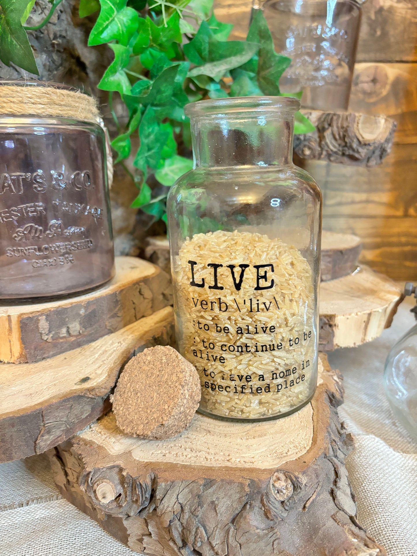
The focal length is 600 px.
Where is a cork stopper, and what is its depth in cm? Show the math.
Location: (156, 393)
Edges: (134, 436), (178, 353)
Apparent size = sqrt((178 - 134)^2 + (436 - 353)^2) = 94 px
Actual size: about 5.3 cm
Distance from the camera = focal length * actual size / apparent size = 600 * 5.3 / 94 = 33.8 cm
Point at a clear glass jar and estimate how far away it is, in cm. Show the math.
Location: (247, 259)
Edges: (238, 99), (254, 419)
Apparent size = sqrt((254 - 238)^2 + (419 - 99)^2) = 320 px
Actual size: about 18.4 cm
Distance from the camera = focal length * actual size / apparent size = 600 * 18.4 / 320 = 34.5 cm
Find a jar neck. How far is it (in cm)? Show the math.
Location: (243, 139)
Edges: (193, 142), (292, 138)
Apparent size = sqrt((292 - 193)^2 + (142 - 138)^2) = 99 px
Actual size: about 5.6 cm
Distance from the camera = focal length * actual size / apparent size = 600 * 5.6 / 99 = 33.9 cm
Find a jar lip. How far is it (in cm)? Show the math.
Location: (242, 105)
Edges: (184, 108), (299, 103)
Apparent size = sqrt((299 - 184)^2 + (108 - 103)^2) = 115 px
Actual size: about 6.3 cm
Distance from the camera = focal length * actual size / apparent size = 600 * 6.3 / 115 = 32.9 cm
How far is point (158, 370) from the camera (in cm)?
34.5
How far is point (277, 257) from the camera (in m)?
0.33
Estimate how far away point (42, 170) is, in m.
0.36
